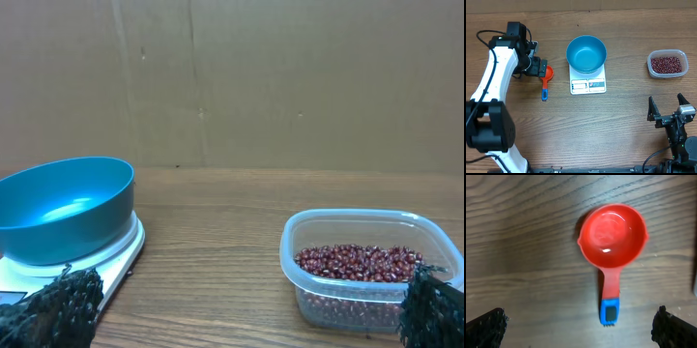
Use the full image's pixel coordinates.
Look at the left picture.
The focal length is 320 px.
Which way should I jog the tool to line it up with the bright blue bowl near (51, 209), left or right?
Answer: To center on the bright blue bowl near (51, 209), the arm must translate left.
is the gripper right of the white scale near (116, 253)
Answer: yes
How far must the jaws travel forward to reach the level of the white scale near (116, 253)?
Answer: Only counting the approach direction, the white scale near (116, 253) is forward of the fingertip plane by 0.215 meters.
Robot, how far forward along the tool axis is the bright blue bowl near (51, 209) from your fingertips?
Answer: Measured along the approach axis, the fingertips are short of the bright blue bowl near (51, 209) by 0.281 meters.
